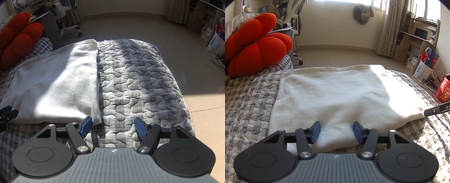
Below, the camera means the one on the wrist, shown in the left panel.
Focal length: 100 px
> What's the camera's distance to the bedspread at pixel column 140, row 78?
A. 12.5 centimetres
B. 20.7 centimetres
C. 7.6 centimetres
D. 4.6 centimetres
B
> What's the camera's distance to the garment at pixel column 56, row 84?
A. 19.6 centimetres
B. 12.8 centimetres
A
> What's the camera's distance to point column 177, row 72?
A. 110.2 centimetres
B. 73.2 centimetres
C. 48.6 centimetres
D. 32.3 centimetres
B
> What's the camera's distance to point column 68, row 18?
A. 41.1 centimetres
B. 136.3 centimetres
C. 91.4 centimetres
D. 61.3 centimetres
B
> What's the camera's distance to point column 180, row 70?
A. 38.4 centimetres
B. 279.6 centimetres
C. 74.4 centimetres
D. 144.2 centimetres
C
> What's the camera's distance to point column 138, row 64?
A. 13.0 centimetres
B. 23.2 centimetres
B
